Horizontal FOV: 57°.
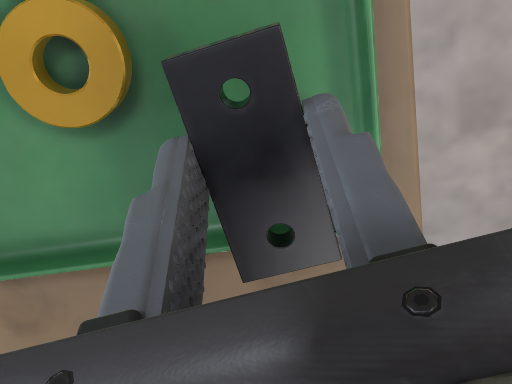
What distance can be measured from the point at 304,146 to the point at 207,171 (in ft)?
0.10

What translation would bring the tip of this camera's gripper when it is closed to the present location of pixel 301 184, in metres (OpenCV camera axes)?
(0.015, 0.014, -0.002)

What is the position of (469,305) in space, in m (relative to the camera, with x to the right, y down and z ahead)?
(0.025, 0.014, 0.056)

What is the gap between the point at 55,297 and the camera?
0.796 feet

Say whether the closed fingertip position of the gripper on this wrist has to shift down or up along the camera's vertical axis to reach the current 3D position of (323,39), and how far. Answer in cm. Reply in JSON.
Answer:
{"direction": "up", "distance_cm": 4.4}

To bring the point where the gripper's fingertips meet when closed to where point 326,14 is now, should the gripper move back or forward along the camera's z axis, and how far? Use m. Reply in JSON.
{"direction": "forward", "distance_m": 0.029}

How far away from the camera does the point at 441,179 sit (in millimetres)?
1066

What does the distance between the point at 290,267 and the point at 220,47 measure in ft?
0.25

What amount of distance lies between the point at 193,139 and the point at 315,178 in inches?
1.59

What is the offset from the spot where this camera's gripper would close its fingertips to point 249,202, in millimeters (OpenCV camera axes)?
(-1, 19, 1)

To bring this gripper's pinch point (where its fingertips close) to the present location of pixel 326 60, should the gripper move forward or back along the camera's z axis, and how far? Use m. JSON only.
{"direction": "forward", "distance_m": 0.035}

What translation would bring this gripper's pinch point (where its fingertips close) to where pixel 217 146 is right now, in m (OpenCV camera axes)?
(-0.011, 0.002, -0.007)

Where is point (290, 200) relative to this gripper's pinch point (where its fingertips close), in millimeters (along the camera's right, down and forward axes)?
(12, 19, 0)

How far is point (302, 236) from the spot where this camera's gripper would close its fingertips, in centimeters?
3.6

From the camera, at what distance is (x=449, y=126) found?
101.6 cm

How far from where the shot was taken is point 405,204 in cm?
9.2

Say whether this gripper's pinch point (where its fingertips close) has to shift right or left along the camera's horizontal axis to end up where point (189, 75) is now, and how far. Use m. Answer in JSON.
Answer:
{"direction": "left", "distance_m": 0.019}

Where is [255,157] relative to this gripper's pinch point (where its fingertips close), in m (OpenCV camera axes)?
(0.001, 0.005, -0.006)

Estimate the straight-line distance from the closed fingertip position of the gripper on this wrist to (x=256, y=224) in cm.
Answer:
2.7

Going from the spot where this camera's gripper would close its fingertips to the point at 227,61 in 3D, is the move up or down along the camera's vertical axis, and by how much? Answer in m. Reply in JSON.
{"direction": "up", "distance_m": 0.022}
